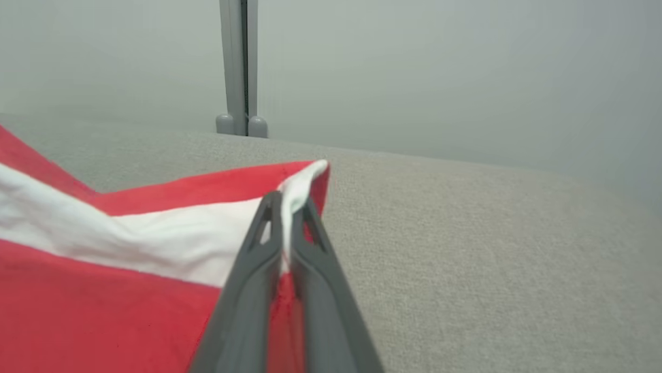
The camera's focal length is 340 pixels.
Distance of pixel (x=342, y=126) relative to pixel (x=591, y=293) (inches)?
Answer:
~19.2 in
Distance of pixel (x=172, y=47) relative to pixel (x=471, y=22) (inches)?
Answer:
~20.5 in
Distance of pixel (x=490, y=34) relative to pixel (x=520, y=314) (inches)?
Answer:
~18.7 in
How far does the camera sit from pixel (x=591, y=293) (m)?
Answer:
It's about 0.281 m away.
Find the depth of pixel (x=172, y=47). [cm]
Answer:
59.0 cm or so.
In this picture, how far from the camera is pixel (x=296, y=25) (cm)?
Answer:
Roughly 56.8 cm from the viewpoint.
